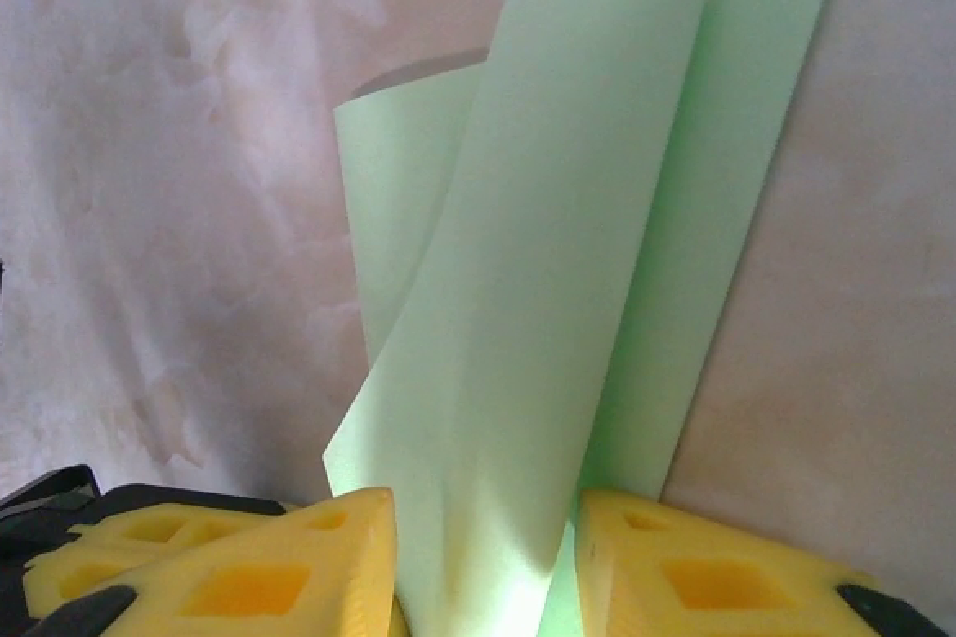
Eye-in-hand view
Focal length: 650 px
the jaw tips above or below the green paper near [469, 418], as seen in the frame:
below
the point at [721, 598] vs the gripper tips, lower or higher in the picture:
lower
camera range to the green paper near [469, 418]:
3 inches
